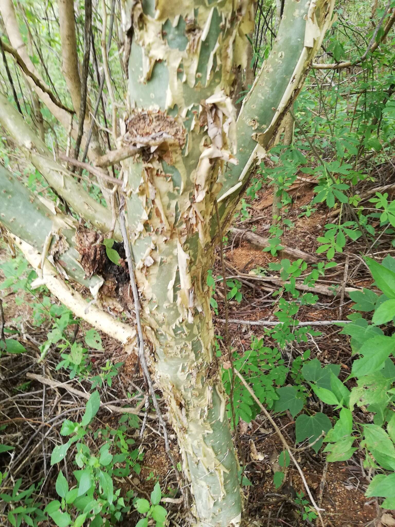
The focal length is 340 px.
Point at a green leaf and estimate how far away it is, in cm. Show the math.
Location: (312, 428)
Edge pixels: (296, 437), (329, 419)
Size in the image = √((329 − 296)² + (437 − 419)²) = 38 px
Real size ≈ 9.8 cm
Distance = focal length × real size / size in the image = 340 × 9.8 / 38 = 87.7 cm
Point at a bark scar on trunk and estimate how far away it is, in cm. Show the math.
Location: (104, 265)
Edge pixels: (80, 226), (132, 308)
Size in the image = √((132 − 80)² + (308 − 226)²) = 97 px
Real size ≈ 17.1 cm
Distance = focal length × real size / size in the image = 340 × 17.1 / 97 = 59.9 cm
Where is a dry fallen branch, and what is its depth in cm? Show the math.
Location: (278, 322)
Edge pixels: (217, 320), (348, 322)
Size in the image = √((348 − 217)² + (322 − 320)²) = 131 px
Real size ≈ 51.2 cm
Distance = focal length × real size / size in the image = 340 × 51.2 / 131 = 132.9 cm
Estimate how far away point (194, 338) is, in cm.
60.0
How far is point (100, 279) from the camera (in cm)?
60.2
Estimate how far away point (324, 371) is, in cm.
91.4
